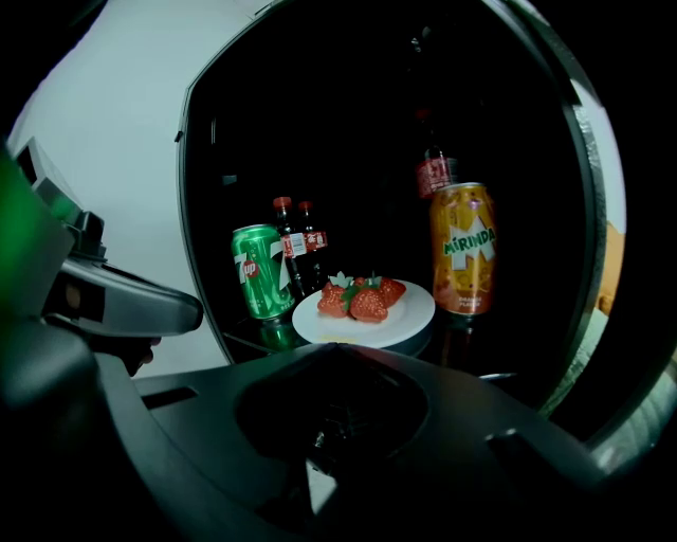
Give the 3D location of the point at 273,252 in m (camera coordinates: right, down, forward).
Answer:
(-0.077, -0.019, 0.179)

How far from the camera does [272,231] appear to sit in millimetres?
182

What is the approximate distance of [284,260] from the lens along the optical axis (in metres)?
0.192

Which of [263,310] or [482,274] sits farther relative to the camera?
[263,310]

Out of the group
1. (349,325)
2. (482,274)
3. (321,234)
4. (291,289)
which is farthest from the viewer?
(321,234)

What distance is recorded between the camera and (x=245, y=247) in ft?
0.532

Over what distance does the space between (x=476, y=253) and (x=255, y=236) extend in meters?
0.212

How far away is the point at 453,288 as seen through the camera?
12.0 cm

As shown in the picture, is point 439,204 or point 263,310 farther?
point 263,310

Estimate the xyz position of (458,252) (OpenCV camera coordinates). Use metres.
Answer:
(0.095, -0.013, 0.110)

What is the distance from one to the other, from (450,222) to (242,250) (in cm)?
20.3

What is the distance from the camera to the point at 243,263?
0.165 meters

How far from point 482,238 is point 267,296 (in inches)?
8.60

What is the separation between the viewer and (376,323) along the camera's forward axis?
0.453 feet

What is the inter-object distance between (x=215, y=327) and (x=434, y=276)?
0.258 meters

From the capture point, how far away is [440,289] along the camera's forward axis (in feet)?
0.436

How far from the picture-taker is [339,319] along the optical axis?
0.159 meters

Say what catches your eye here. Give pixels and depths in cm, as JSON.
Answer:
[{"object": "orange Mirinda can", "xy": [464, 253], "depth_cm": 10.6}]
